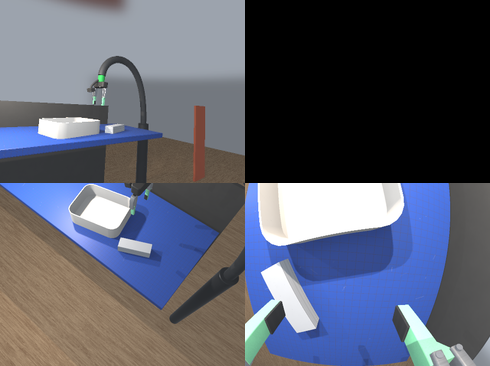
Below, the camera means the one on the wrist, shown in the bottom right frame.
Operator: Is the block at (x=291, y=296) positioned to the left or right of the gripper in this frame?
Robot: left
